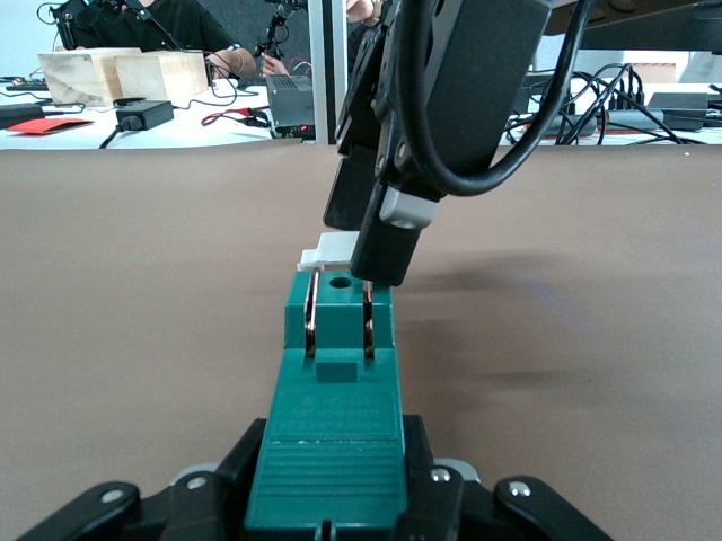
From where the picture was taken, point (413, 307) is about 24.7 cm away.
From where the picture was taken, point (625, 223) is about 34.8 cm away.
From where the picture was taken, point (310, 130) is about 60.3 cm away.
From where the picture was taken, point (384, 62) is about 17.0 cm away.
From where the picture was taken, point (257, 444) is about 14.0 cm away.
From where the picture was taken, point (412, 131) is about 11.7 cm away.
